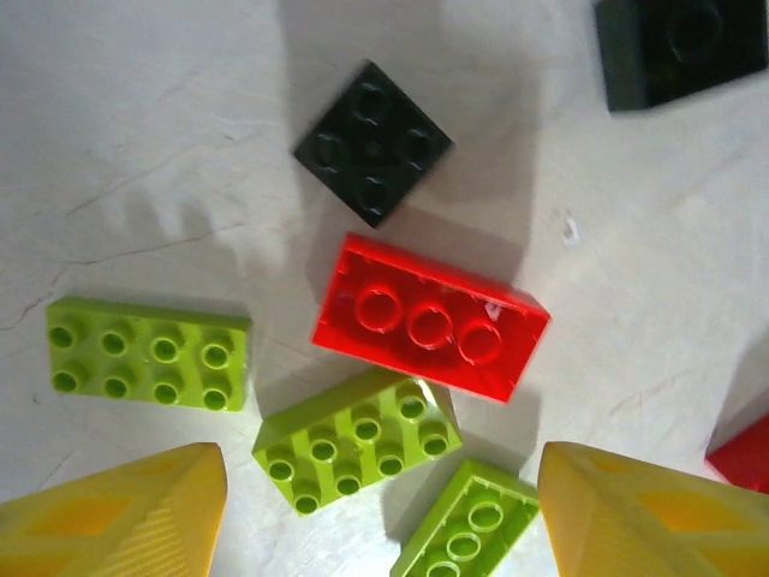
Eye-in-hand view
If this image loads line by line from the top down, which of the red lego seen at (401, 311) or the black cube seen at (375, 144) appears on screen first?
the black cube
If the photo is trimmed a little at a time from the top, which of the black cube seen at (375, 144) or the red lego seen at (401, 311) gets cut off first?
the black cube
